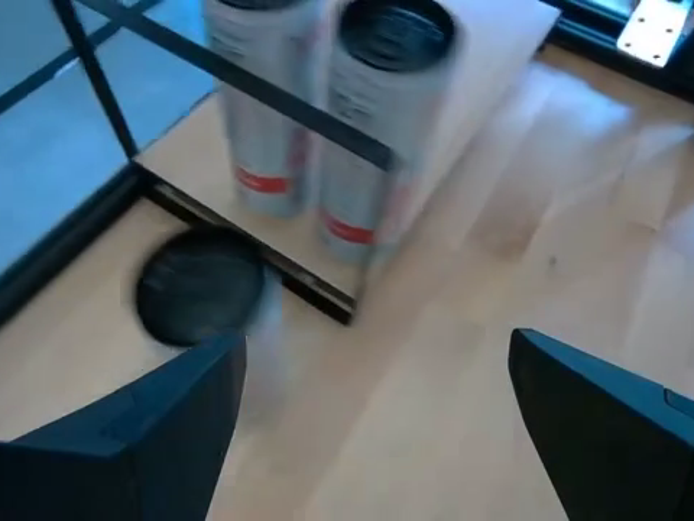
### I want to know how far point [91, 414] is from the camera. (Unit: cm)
6.3 cm.

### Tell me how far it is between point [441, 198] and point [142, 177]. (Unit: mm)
247 mm.

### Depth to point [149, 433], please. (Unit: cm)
6.1 cm.

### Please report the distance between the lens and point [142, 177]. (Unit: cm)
36.2 cm.

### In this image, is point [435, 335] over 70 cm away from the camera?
No.

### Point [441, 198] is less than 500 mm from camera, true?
Yes.

